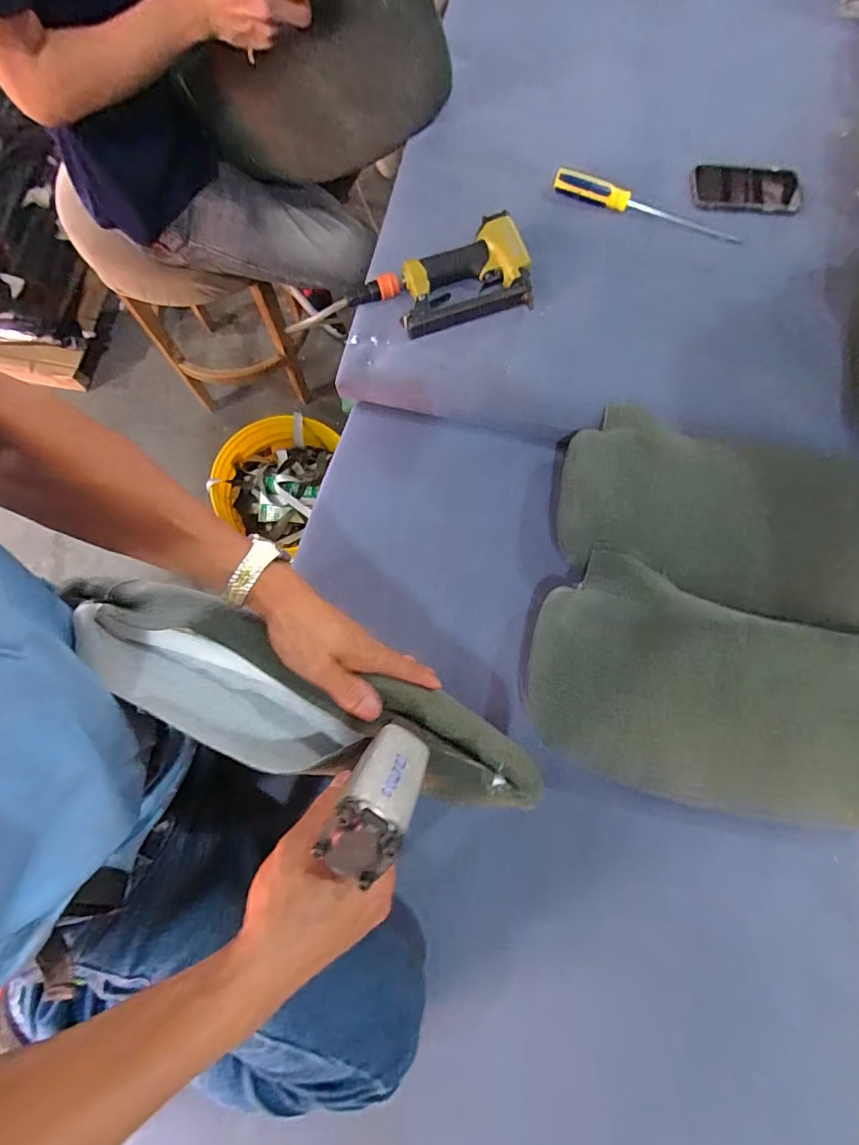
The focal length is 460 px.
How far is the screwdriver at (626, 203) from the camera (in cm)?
66.4
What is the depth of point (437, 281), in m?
0.610
